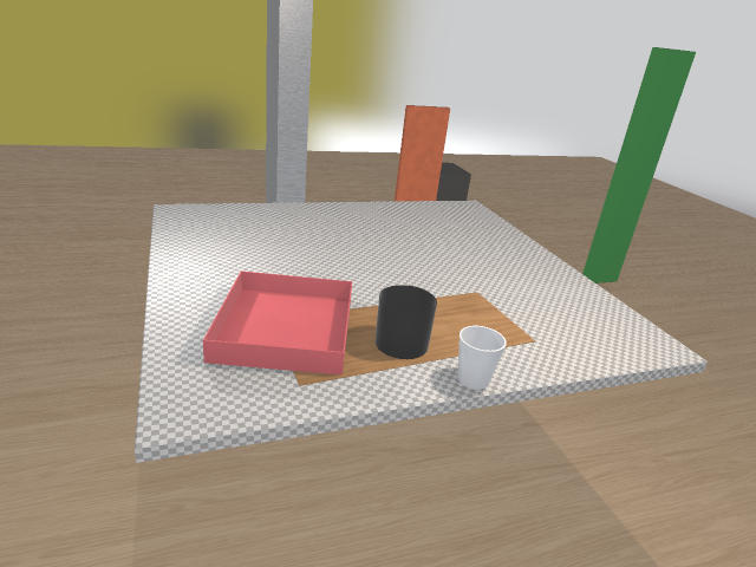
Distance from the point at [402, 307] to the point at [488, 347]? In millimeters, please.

Around 188mm

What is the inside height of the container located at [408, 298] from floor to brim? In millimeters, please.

Around 89mm

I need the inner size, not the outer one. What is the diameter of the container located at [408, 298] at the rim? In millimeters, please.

Around 102mm

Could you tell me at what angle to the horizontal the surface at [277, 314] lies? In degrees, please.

Around 0°

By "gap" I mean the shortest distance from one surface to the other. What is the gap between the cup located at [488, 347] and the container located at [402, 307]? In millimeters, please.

Around 62mm

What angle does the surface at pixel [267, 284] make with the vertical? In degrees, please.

Around 0°

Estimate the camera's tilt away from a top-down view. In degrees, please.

Around 63°

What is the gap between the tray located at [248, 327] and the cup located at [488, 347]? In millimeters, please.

Around 193mm

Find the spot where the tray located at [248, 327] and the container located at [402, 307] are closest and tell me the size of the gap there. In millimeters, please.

Around 53mm

